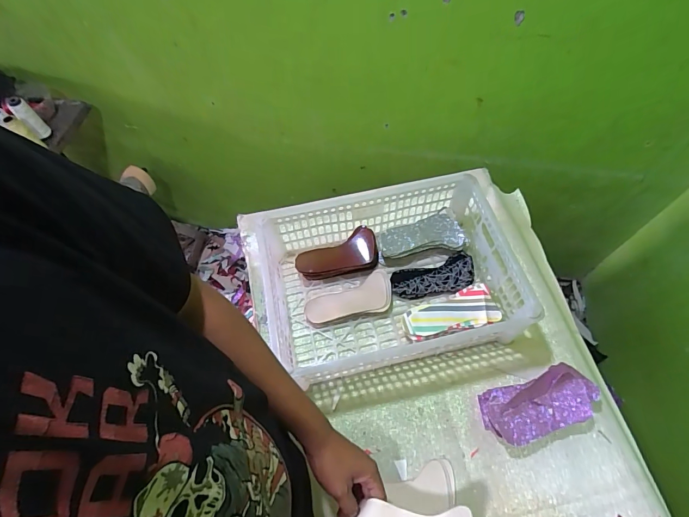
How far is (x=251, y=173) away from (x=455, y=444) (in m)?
1.05

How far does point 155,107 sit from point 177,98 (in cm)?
8.7

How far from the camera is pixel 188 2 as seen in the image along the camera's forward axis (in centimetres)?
86.3

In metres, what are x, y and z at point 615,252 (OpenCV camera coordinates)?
(0.917, -0.019, 1.261)

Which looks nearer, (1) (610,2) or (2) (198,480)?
(2) (198,480)

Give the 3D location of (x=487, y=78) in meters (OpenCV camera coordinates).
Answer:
(0.330, -0.415, 0.860)

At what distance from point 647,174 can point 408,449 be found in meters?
0.93

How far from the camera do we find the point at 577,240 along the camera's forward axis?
127.8 centimetres

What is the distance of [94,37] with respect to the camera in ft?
3.19

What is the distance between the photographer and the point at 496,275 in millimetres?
718

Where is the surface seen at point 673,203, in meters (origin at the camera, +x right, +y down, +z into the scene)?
(0.904, -0.150, 1.025)

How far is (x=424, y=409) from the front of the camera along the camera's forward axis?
663 millimetres

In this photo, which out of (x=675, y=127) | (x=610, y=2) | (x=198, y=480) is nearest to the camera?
(x=198, y=480)

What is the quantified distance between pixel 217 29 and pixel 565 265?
1396 mm

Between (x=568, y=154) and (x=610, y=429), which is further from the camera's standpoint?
(x=568, y=154)

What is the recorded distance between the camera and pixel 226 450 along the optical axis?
30.4 cm

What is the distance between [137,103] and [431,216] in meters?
0.94

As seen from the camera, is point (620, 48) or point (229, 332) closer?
point (229, 332)

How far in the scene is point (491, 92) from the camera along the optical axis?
885mm

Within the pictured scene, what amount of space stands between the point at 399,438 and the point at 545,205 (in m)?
0.87

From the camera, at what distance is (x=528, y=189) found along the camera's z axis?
1099 mm

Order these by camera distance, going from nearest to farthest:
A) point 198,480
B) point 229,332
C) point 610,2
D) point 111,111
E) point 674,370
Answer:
point 198,480 → point 229,332 → point 610,2 → point 674,370 → point 111,111

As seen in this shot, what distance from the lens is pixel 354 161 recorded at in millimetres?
1158
